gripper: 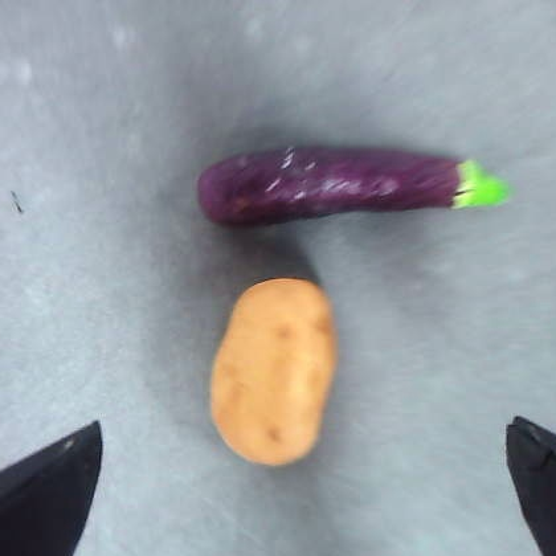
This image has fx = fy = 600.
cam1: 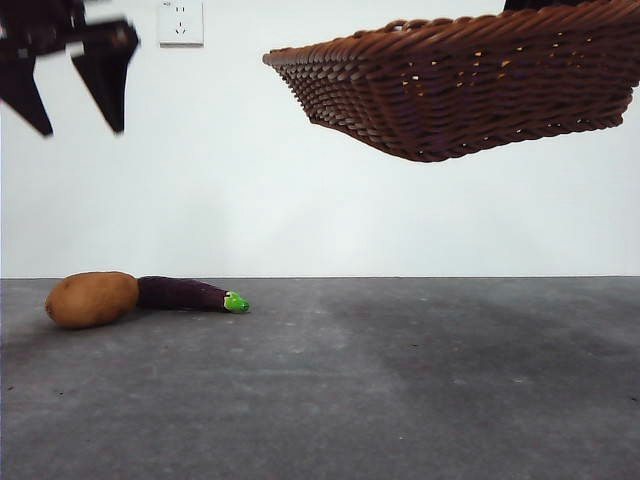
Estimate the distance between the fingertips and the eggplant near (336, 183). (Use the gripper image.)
Looks like 21.0 cm.

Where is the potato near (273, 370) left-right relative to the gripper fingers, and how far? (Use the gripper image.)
I'd say 1.5 cm to the left.

